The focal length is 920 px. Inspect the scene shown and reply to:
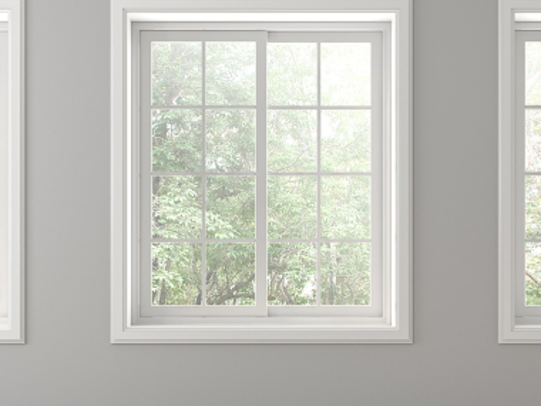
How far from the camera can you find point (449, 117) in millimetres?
4697

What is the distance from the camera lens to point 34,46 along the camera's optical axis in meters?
4.68

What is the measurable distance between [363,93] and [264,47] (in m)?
0.58

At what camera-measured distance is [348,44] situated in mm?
4913

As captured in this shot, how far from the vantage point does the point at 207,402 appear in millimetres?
4631

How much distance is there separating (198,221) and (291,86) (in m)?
0.87

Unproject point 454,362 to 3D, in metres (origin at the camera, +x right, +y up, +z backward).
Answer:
(0.94, -0.81, -4.66)

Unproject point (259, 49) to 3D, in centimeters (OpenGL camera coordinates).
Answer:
(-6, 81, -488)

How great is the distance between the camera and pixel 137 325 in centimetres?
473

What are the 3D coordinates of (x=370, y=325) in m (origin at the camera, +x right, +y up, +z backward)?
(0.52, -0.63, -4.73)

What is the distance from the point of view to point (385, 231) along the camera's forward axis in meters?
4.87

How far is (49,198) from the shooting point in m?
4.67

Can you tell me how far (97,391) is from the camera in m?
4.63

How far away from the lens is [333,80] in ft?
16.1

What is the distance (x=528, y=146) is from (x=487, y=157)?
0.36 metres

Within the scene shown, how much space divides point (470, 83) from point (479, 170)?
443 millimetres

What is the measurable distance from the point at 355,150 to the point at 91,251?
148 centimetres

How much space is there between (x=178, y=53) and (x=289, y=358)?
5.58 feet
